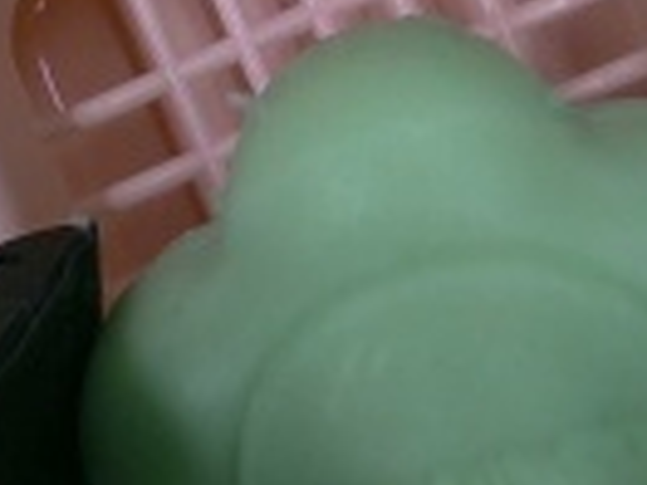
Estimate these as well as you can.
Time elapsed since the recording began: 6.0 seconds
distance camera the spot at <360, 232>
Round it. Around 3 in.
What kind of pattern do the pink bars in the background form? A grid or lattice
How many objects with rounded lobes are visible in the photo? One
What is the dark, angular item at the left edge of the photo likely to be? A gripper finger
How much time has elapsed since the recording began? 6.0 seconds
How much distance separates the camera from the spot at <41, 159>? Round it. Around 4 in.
